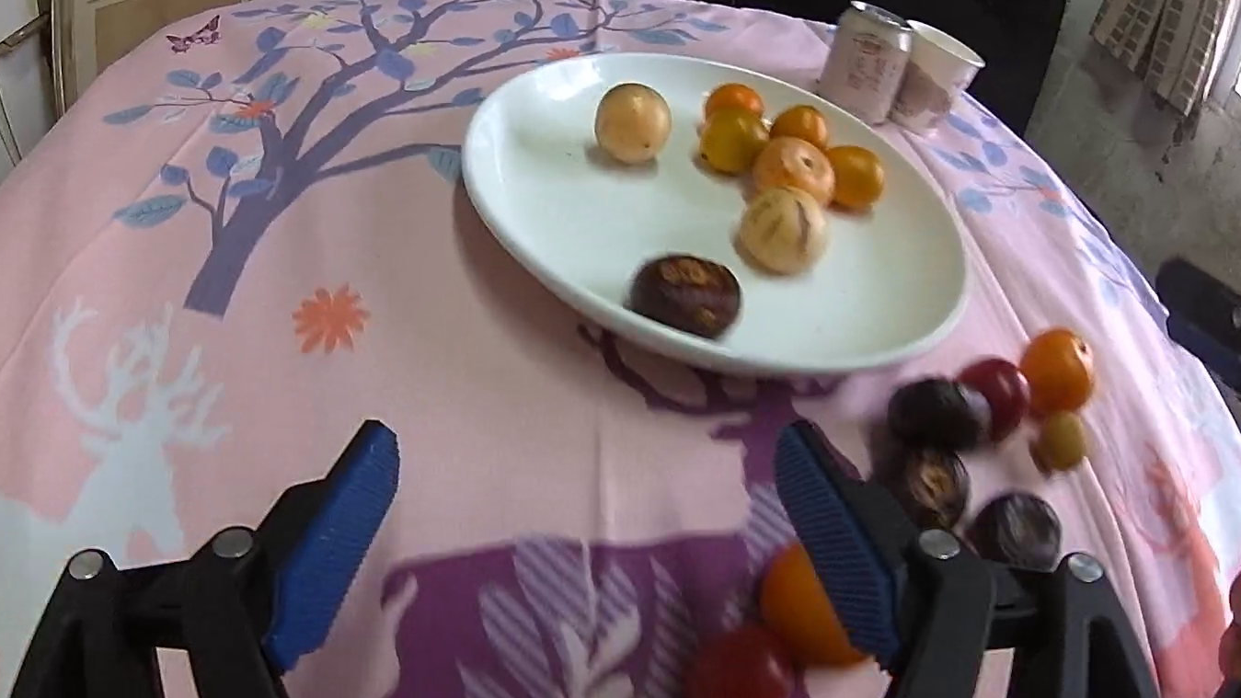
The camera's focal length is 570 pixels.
(1) With the large orange at (800,616) as the destination, does the white plate at (887,288) travel closer to the camera or farther from the camera? Return JSON.
Solution: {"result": "closer"}
(2) If the robot picked up the large orange at (800,616) and carried it over to the paper cup, would it move up or down in the image? Return JSON.
Solution: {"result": "up"}
(3) The large orange at (800,616) won't move. To reach it, does the white plate at (887,288) go up or down in the image? Return JSON.
Solution: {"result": "down"}
(4) in this photo, which way does the brownish-yellow round fruit at (631,122) have to slide to end up at the white plate at (887,288): right or left? Return JSON.
Solution: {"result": "right"}
(5) For reaching the large orange at (800,616), does the brownish-yellow round fruit at (631,122) go up or down in the picture? Return JSON.
Solution: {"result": "down"}
(6) For a robot that picked up the brownish-yellow round fruit at (631,122), which way would it carry it to reach the paper cup, left or right in the frame? Return JSON.
Solution: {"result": "right"}
(7) Looking at the gripper camera image, is the brownish-yellow round fruit at (631,122) wider than 7 centimeters? Return JSON.
Solution: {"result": false}
(8) The large orange at (800,616) stays put while the brownish-yellow round fruit at (631,122) is moved to it. Is that move closer to the camera or farther from the camera? Return JSON.
Solution: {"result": "closer"}
